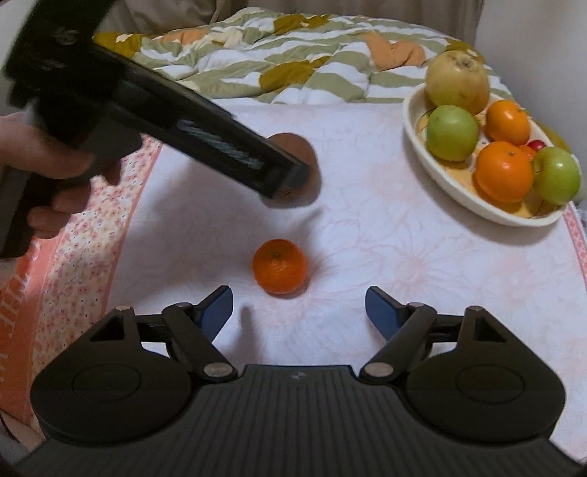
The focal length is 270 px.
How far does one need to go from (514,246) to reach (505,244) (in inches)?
0.46

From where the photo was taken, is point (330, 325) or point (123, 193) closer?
point (330, 325)

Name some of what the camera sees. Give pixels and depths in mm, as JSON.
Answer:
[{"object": "kiwi", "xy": [306, 152], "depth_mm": 204}, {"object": "pink flowered runner", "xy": [73, 238], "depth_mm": 223}, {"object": "small orange mandarin", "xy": [279, 266], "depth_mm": 165}]

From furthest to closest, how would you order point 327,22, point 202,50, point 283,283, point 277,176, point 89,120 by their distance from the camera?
point 327,22, point 202,50, point 283,283, point 277,176, point 89,120

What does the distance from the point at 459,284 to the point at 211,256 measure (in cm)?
18.9

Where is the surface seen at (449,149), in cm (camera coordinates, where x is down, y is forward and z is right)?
(-6.7, 20.8, 13.5)

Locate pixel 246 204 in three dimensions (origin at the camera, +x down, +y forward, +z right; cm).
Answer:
(-1.8, 22.5, -4.2)

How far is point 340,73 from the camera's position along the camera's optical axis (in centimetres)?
56.5

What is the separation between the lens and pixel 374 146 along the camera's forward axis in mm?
248

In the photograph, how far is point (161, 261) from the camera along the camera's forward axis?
204 mm

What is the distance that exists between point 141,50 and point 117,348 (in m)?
1.046

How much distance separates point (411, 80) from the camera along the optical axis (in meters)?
0.634

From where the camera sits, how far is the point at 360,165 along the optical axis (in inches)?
9.33

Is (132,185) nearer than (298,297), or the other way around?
(298,297)

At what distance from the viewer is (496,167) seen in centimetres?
17.8

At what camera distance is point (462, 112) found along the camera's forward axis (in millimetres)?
198

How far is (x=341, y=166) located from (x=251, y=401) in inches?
8.51

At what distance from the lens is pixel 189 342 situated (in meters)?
0.069
